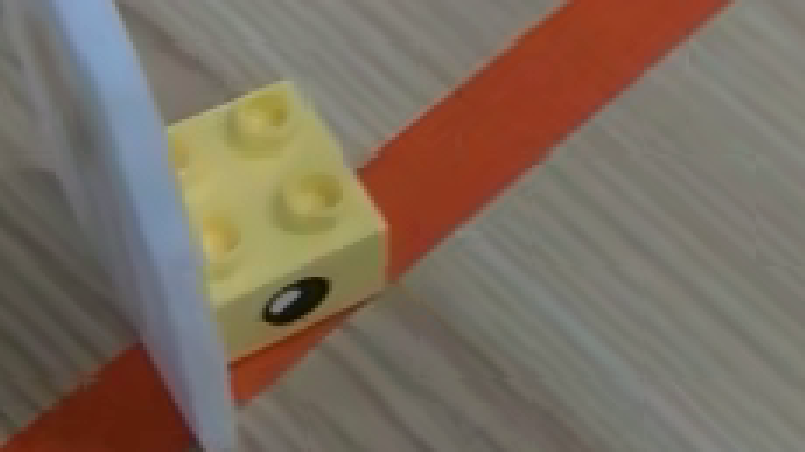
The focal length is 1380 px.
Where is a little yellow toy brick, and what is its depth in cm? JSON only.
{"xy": [271, 201], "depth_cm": 19.7}
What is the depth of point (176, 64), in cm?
23.5
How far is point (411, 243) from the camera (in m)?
0.220
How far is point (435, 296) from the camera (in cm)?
21.6
